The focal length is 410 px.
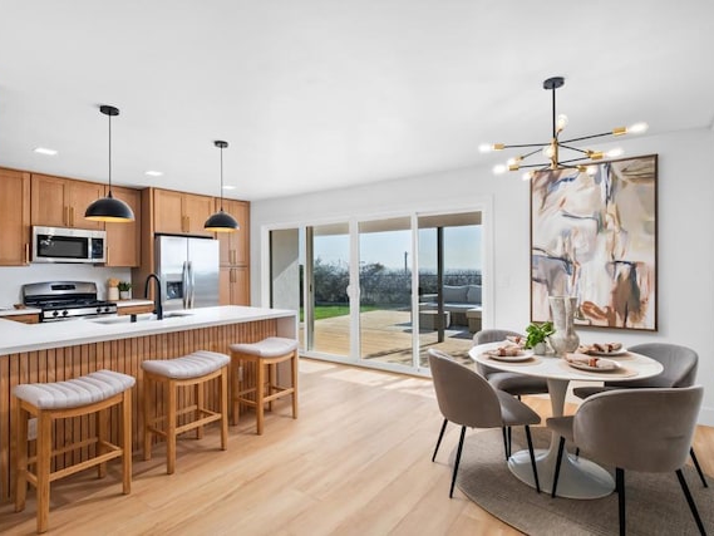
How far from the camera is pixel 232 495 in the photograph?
2.29 metres

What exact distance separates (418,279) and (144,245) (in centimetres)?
355

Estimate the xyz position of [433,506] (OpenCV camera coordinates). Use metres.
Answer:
(0.40, 1.25, 2.19)

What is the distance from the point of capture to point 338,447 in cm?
291

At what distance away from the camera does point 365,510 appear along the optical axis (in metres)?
2.17

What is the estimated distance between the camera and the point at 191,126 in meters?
3.14

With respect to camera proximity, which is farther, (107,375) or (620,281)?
(620,281)

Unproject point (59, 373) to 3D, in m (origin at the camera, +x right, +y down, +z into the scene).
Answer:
(-1.78, 0.63, 2.45)

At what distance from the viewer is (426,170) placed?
455 cm

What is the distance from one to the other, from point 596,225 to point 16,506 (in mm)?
4439

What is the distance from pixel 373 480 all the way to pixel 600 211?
2911mm

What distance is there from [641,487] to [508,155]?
2.82 metres

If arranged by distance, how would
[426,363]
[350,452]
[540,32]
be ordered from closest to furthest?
[540,32]
[350,452]
[426,363]

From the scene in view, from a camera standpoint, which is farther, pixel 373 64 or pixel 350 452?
pixel 350 452

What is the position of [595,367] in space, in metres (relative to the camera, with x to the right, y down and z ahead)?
(1.26, 0.52, 2.23)

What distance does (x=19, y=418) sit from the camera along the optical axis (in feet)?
6.92

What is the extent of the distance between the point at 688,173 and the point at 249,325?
3.83 metres

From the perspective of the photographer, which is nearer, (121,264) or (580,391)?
(580,391)

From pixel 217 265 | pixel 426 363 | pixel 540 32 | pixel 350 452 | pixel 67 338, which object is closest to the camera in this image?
pixel 540 32

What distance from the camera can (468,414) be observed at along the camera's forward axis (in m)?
2.29

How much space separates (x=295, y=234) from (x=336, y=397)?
110 inches

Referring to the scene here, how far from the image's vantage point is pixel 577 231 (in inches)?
147

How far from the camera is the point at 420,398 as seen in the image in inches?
158
